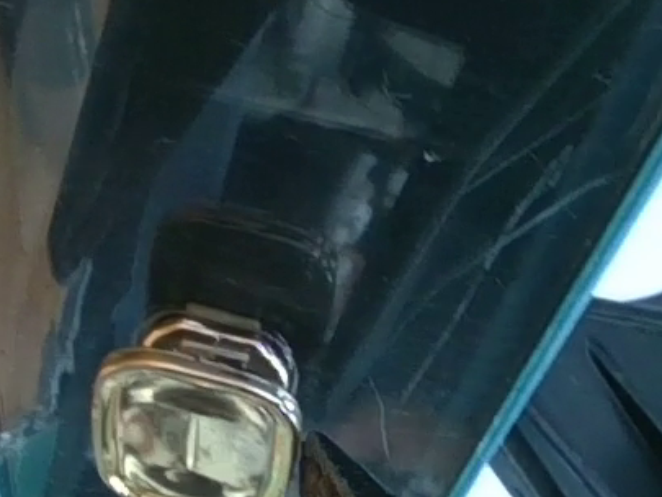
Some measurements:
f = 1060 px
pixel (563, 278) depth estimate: 118 millimetres
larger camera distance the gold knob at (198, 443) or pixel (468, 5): The gold knob at (198, 443)
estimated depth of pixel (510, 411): 137 millimetres
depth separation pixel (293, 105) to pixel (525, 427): 171 millimetres
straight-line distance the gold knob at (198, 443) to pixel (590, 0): 70 millimetres
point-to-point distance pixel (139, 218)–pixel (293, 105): 26 millimetres
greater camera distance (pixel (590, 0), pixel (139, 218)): Pixel (139, 218)
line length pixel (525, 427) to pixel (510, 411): 145 millimetres
